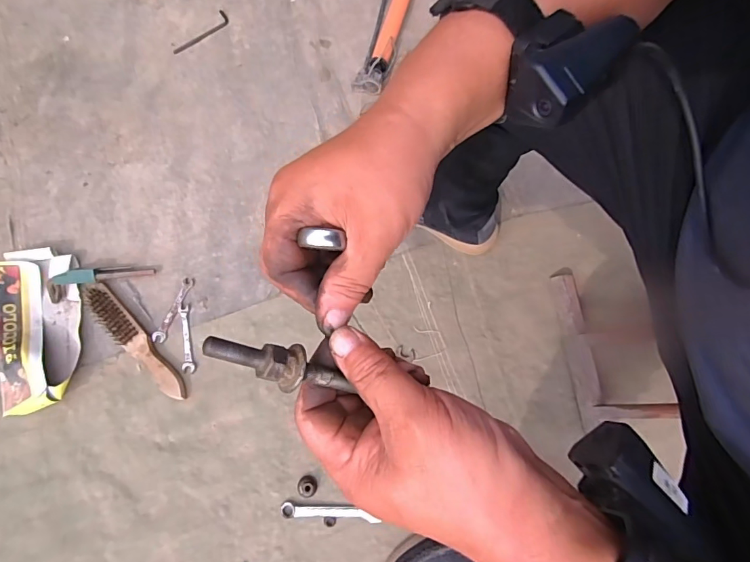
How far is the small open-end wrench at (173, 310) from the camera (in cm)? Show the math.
Opposite edges: (192, 278), (156, 343)
Physical size parallel to the image plane ≈ 13.0 cm
Size in the image = √((192 − 156)² + (343 − 278)²) = 74 px
Focal length ≈ 430 px
Depth = focal length × physical size / size in the image = 430 × 13.0 / 74 = 75.5 cm
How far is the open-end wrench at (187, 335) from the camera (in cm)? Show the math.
Opposite edges: (185, 304), (189, 374)
Physical size parallel to the image plane ≈ 11.8 cm
Size in the image = √((189 − 185)² + (374 − 304)²) = 70 px
Depth = focal length × physical size / size in the image = 430 × 11.8 / 70 = 72.5 cm
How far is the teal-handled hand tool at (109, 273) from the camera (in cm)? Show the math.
Opposite edges: (50, 278), (156, 273)
Physical size parallel to the image plane ≈ 18.8 cm
Size in the image = √((156 − 50)² + (278 − 273)²) = 106 px
Depth = focal length × physical size / size in the image = 430 × 18.8 / 106 = 76.3 cm
